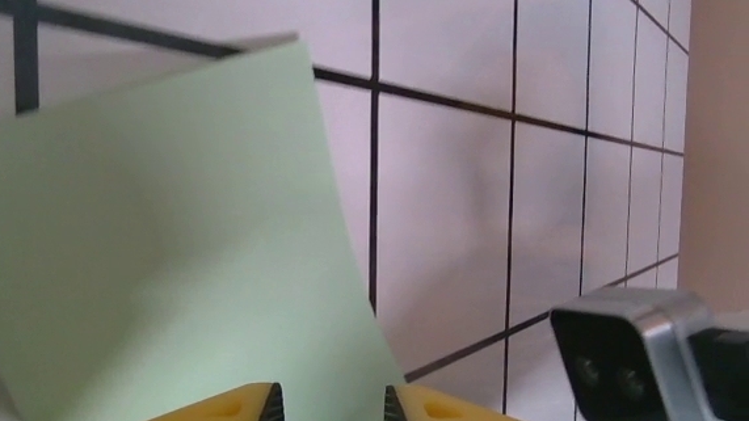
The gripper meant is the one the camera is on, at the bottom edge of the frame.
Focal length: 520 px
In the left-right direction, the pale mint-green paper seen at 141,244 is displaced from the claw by 4.1 cm to the left.
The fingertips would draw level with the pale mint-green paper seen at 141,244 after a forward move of 2.7 cm.
